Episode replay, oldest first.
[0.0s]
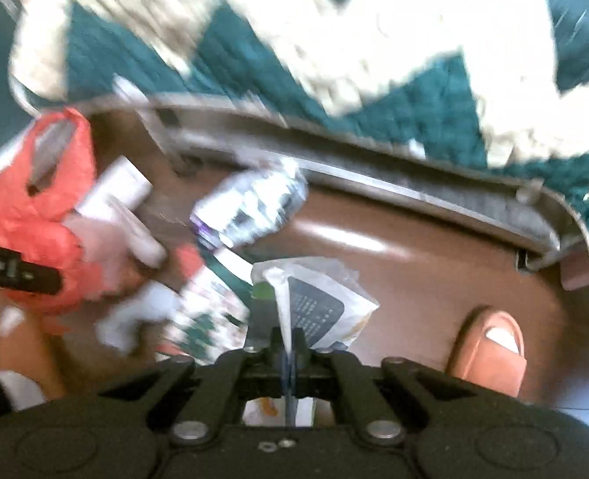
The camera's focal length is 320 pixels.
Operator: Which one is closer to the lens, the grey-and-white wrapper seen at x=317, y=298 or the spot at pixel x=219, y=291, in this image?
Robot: the grey-and-white wrapper seen at x=317, y=298
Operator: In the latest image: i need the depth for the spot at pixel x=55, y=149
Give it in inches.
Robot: 14 in
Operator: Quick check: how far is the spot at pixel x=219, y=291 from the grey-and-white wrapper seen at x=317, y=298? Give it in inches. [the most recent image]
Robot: 11 in
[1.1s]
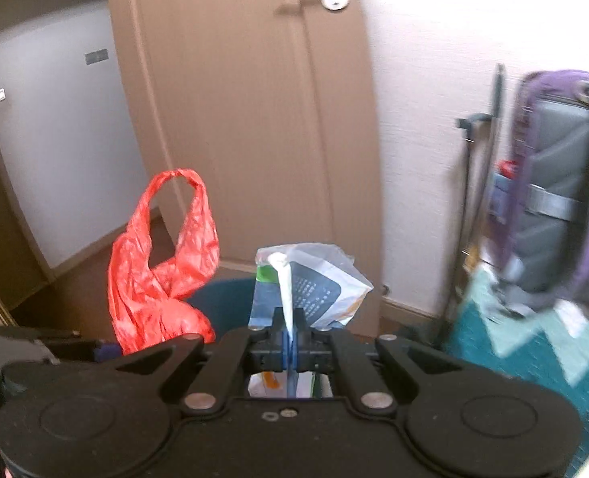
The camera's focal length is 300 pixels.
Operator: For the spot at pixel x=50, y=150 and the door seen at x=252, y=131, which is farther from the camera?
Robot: the spot at pixel x=50, y=150
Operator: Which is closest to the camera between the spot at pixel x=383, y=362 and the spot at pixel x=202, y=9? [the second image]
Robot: the spot at pixel x=383, y=362
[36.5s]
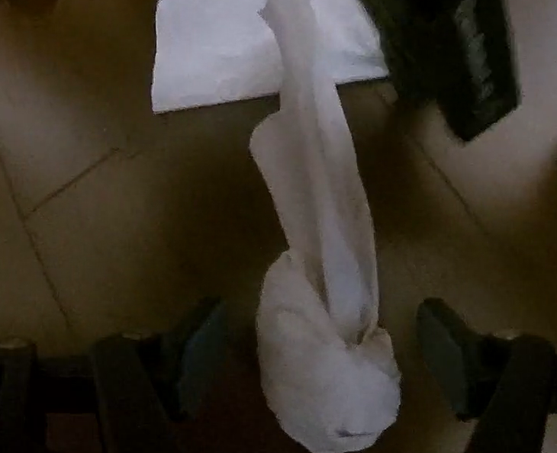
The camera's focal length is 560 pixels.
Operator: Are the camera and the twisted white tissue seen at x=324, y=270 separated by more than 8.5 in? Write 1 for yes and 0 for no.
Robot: 0
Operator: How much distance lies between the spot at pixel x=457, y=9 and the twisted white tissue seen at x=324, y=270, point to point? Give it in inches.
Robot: 3 in
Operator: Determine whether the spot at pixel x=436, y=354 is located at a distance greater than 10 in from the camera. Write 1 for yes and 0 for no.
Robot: 0
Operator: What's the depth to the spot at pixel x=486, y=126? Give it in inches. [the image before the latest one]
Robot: 18 in
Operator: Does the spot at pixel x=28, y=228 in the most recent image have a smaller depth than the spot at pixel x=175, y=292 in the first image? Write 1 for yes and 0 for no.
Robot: 1
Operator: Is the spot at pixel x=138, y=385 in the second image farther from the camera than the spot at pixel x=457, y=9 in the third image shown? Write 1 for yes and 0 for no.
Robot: 0
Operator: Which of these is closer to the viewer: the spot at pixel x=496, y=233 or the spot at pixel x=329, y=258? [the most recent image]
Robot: the spot at pixel x=329, y=258
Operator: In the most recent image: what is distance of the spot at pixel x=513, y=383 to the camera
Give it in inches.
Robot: 3 in
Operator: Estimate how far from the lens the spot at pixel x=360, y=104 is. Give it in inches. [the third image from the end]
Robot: 9 in
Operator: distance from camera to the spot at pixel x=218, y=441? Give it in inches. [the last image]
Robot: 7 in
